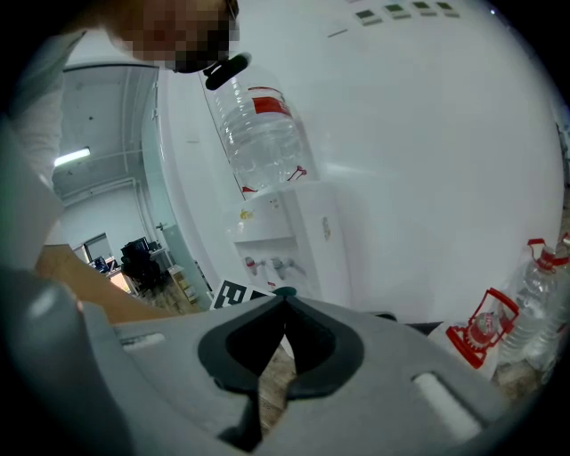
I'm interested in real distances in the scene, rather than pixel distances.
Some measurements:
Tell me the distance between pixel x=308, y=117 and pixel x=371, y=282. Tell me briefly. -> It's about 708 mm.
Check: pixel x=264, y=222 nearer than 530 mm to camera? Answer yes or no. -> yes
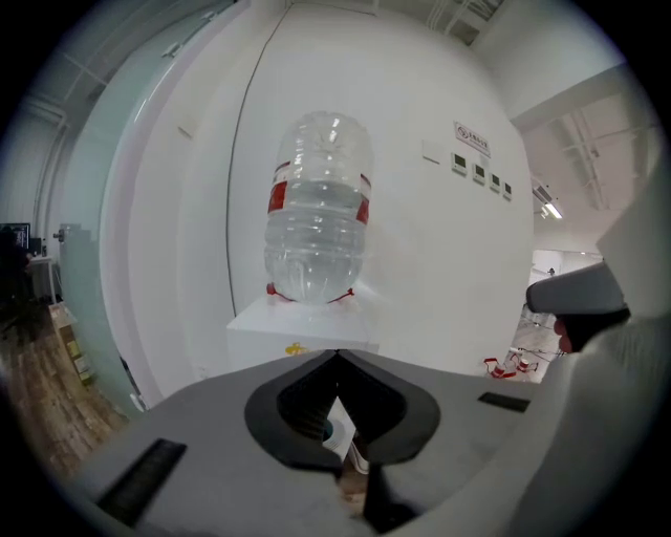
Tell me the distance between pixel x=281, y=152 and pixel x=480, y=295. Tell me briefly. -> It's about 1007 mm.
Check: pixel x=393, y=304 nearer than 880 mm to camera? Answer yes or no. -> yes
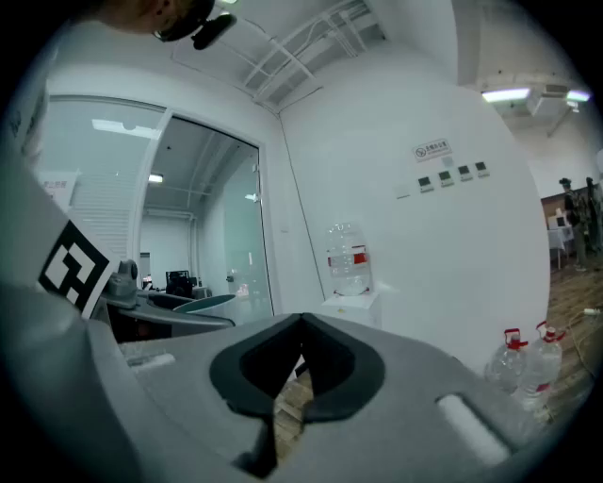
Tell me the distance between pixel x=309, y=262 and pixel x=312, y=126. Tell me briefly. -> It's about 1400 mm.
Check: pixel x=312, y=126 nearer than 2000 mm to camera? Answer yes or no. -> yes
